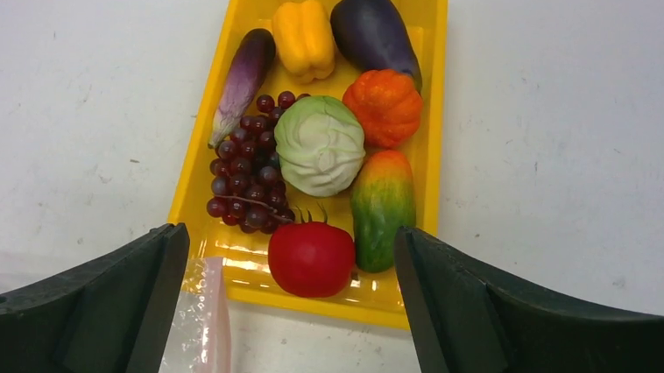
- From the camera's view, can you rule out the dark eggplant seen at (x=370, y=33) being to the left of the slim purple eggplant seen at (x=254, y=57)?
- Yes
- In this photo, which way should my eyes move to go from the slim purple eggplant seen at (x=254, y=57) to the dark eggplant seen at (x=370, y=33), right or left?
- Right
